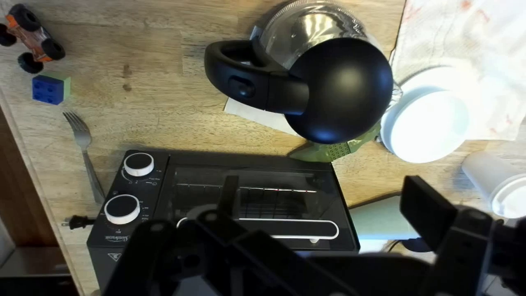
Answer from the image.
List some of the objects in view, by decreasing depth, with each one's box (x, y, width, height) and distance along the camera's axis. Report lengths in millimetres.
green plastic object: [289, 122, 92, 40]; 552 mm
white bowl: [380, 86, 64, 68]; 524 mm
white cloth: [224, 26, 76, 110]; 524 mm
white bowl: [389, 90, 80, 73]; 522 mm
white cup: [462, 151, 64, 67]; 512 mm
metal fork: [63, 111, 41, 93]; 509 mm
white cloth: [392, 0, 134, 140]; 474 mm
green plastic object: [40, 72, 31, 28]; 448 mm
blue toy block: [32, 75, 37, 30]; 424 mm
orange toy car: [0, 4, 65, 70]; 375 mm
black kettle: [205, 0, 188, 144]; 286 mm

